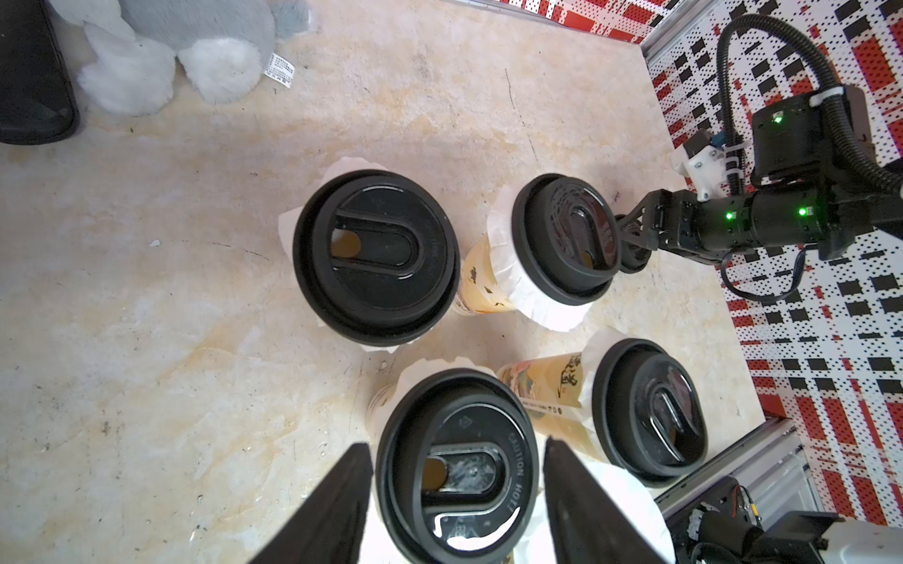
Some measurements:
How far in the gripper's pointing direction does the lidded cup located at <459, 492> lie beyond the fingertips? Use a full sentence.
Along where the gripper points, the separation between its tips and the lidded cup located at <459, 492> is 2.8 cm.
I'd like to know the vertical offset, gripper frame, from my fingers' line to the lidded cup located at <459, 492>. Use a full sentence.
To bring the jaws onto the lidded cup located at <459, 492> vertically in the wrist view, the gripper should travel 6.3 cm down.
